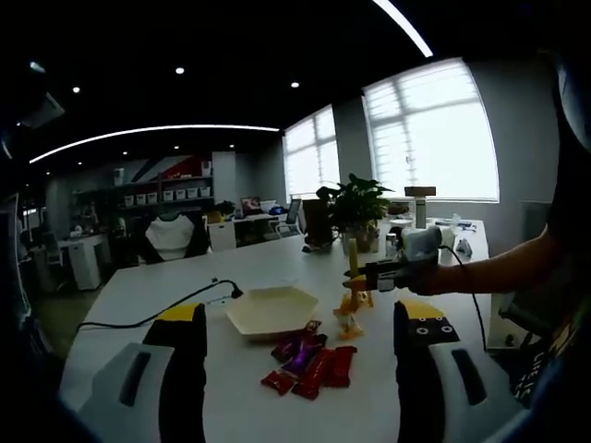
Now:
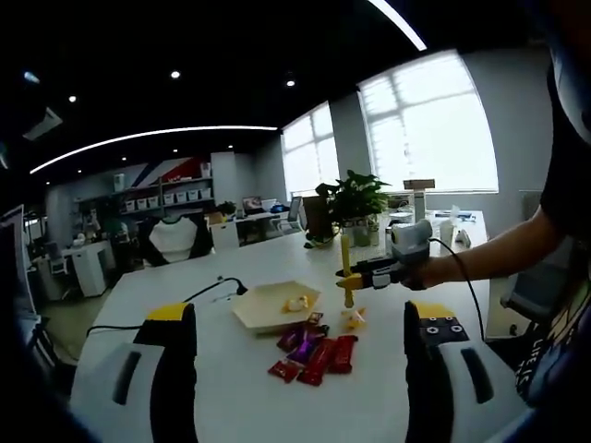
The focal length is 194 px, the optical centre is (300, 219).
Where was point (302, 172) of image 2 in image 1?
[303, 174]
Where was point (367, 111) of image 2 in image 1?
[371, 116]
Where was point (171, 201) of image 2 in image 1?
[170, 198]
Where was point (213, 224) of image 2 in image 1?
[211, 223]
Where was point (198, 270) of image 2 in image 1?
[193, 270]
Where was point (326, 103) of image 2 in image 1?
[329, 107]
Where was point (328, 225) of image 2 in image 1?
[327, 229]
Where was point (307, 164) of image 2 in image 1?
[309, 167]
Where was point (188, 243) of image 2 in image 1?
[185, 241]
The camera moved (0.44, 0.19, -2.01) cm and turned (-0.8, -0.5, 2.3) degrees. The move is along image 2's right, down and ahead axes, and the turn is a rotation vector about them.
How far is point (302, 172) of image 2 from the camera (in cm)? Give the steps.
Match in image 1: (303, 174)
Lens distortion: small
Without the rotation = (303, 174) rotated by (0.8, 0.5, -2.3) degrees = (303, 171)
Parallax in x = 303 − 302 = 1 px, too small to triangulate
Estimated depth ≈ 379.9 cm
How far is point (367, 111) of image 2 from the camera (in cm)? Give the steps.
Match in image 1: (371, 116)
Lens distortion: too large to triangulate
Estimated depth ≈ 234.6 cm
